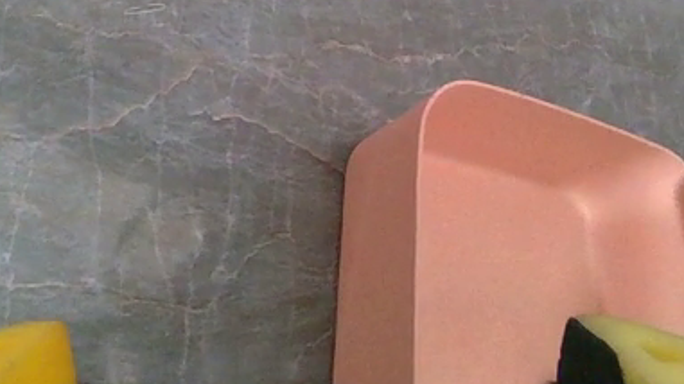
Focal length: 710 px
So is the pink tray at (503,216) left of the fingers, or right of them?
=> Right.
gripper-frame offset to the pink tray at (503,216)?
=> Right: 2.6 in; down: 3.0 in; forward: 5.4 in.
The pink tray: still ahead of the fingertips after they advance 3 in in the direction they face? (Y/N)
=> Y.
